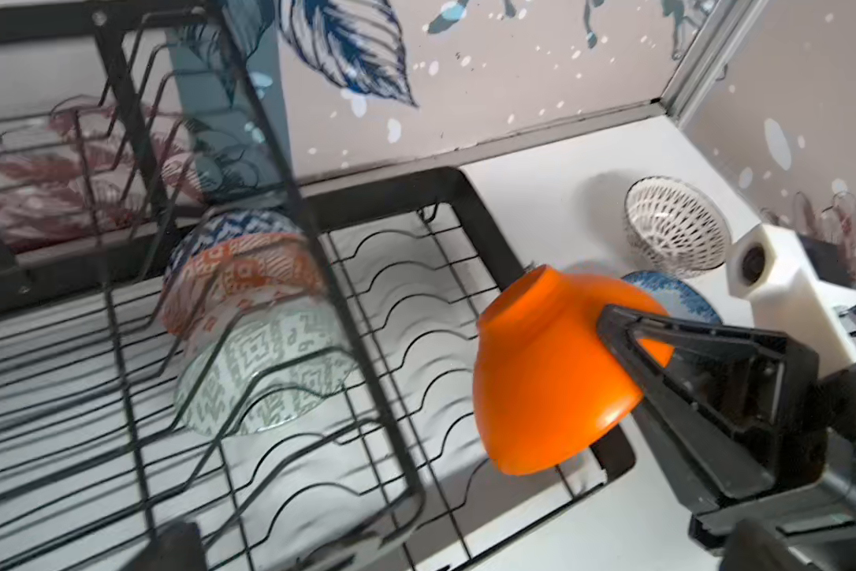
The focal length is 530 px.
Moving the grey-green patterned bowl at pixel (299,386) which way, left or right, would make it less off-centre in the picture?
right
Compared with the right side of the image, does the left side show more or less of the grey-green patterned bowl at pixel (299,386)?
more
